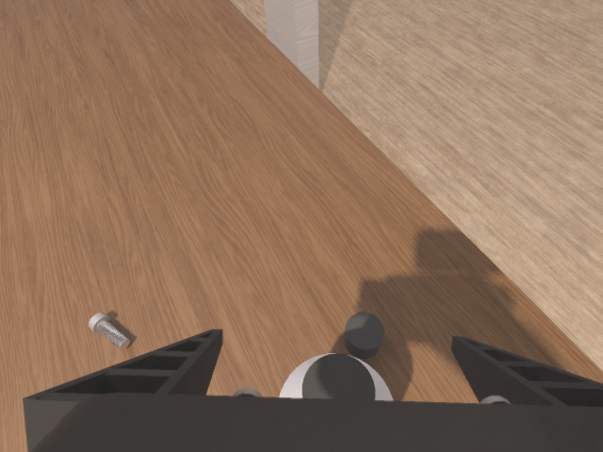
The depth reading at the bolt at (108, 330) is 12.4 inches.
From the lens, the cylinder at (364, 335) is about 11.6 inches away.
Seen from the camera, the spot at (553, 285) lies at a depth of 41.7 inches.
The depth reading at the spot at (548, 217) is 47.0 inches.
